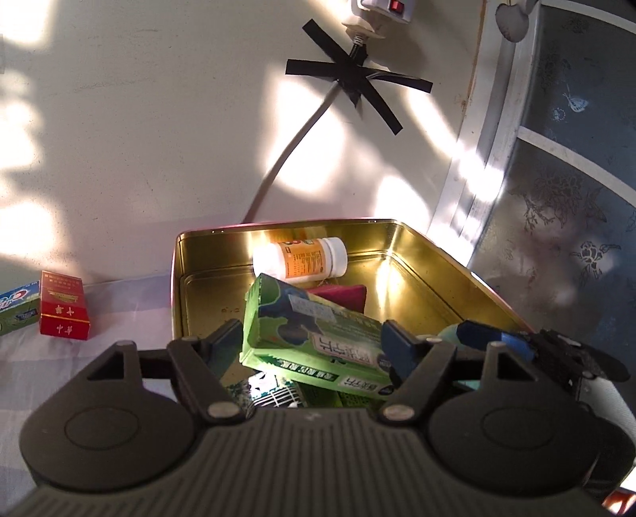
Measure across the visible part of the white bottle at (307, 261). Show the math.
Physical span ≈ 11.4 cm
Opposite edges: (253, 267), (347, 258)
Span in pixels = √((347 - 253)² + (267 - 258)²) = 94 px
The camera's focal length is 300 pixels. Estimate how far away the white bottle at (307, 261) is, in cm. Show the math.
Depth = focal length × physical span / span in pixels = 300 × 11.4 / 94 = 36.4 cm
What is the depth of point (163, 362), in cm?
8.6
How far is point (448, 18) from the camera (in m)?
0.316
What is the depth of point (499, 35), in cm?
32.0
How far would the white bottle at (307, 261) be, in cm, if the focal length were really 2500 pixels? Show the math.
Depth = focal length × physical span / span in pixels = 2500 × 11.4 / 94 = 303.2 cm
